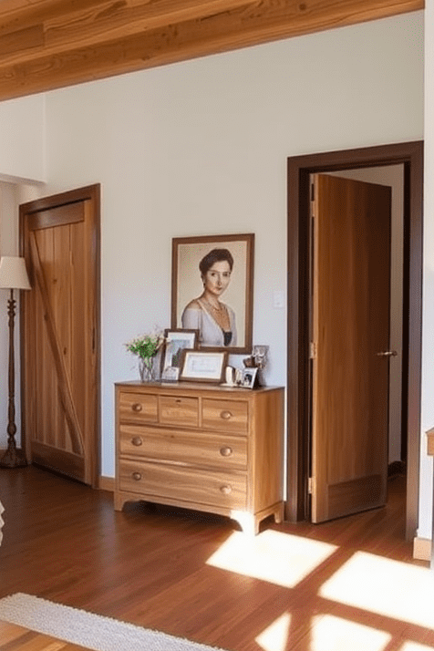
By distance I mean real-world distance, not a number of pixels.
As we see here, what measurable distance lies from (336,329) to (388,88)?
1.39m

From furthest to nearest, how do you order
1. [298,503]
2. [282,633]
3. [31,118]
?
[31,118] > [298,503] > [282,633]

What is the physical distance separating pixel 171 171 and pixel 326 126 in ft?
3.61

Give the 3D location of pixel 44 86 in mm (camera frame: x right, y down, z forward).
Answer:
(-1104, -1513, 4972)

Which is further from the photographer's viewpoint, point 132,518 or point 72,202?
point 72,202

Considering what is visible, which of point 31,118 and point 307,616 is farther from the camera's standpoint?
point 31,118

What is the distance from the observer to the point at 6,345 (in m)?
6.39

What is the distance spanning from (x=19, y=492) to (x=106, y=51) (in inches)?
117

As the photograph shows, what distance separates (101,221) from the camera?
218 inches

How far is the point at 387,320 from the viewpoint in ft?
17.5

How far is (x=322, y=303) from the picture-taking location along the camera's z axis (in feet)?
15.4

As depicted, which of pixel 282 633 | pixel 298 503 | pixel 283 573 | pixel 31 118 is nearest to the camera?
pixel 282 633

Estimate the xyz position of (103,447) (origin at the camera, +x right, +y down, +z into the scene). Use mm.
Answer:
(-815, 874, 5457)

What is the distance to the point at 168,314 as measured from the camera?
17.2 ft

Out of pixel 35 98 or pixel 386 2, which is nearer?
pixel 386 2

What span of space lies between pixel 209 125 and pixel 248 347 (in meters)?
1.46

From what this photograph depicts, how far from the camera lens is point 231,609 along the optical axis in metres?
3.20

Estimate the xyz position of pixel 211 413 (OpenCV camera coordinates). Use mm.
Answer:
(-33, 518, 4512)

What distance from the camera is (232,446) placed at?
14.5 feet

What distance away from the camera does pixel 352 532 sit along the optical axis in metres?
4.44

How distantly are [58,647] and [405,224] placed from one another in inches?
187

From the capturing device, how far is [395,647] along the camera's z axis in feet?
9.32

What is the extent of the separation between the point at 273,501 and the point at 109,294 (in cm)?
191
